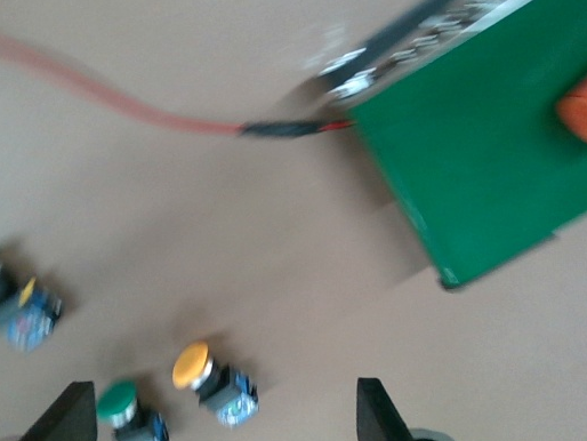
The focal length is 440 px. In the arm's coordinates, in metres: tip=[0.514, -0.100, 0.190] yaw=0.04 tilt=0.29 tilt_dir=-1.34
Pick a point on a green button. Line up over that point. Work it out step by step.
Green button: pixel (120, 394)
Spot straight below the gripper: (228, 207)
Offset right in the image ~ -0.103 m
Offset up in the image ~ -0.165 m
Image right, in the arm's axes = (cos(yaw), sin(yaw)) = (cos(0.04), sin(0.04)) = (0.999, 0.040)
Image up, in the arm's axes = (-sin(yaw), cos(yaw)) = (-0.040, 0.999)
Move = offset right * image right + offset up * image up = -0.103 * (0.999, 0.040) + (-0.165) * (-0.040, 0.999) = (-0.096, -0.169) m
New position = tip + move = (0.514, -0.100) + (-0.096, -0.169) = (0.418, -0.269) m
Distance to move = sqrt((-0.096)**2 + (-0.169)**2) = 0.194 m
Lined up before the move (within 0.02 m)? 0.194 >= 0.02, so no
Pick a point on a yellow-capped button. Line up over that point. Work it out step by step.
Yellow-capped button: pixel (191, 362)
Spot straight below the gripper: (228, 207)
Offset right in the image ~ -0.037 m
Offset up in the image ~ -0.130 m
Image right, in the arm's axes = (cos(yaw), sin(yaw)) = (cos(0.04), sin(0.04)) = (0.999, 0.040)
Image up, in the arm's axes = (-sin(yaw), cos(yaw)) = (-0.040, 0.999)
Move = offset right * image right + offset up * image up = -0.037 * (0.999, 0.040) + (-0.130) * (-0.040, 0.999) = (-0.032, -0.131) m
New position = tip + move = (0.514, -0.100) + (-0.032, -0.131) = (0.482, -0.231) m
Distance to move = sqrt((-0.032)**2 + (-0.131)**2) = 0.135 m
Lined up before the move (within 0.02 m)? 0.135 >= 0.02, so no
